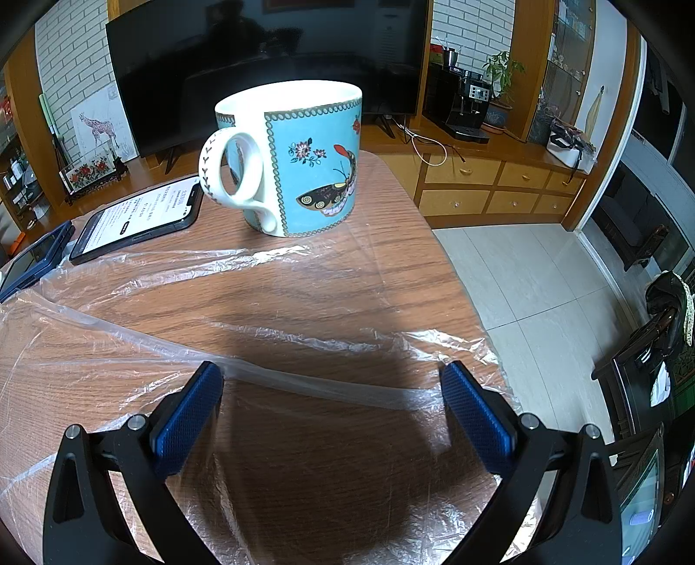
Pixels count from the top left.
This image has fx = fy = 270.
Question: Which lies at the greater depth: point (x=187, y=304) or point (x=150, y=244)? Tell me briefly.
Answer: Seen from the camera, of point (x=187, y=304) and point (x=150, y=244) the further one is point (x=150, y=244).

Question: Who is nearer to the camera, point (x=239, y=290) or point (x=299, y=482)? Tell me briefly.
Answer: In the depth comparison of point (x=239, y=290) and point (x=299, y=482), the closer one is point (x=299, y=482).

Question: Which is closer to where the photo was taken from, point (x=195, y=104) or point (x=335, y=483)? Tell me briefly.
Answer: Between point (x=335, y=483) and point (x=195, y=104), the nearer to the camera turns out to be point (x=335, y=483).

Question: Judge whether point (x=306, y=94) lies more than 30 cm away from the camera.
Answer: Nope

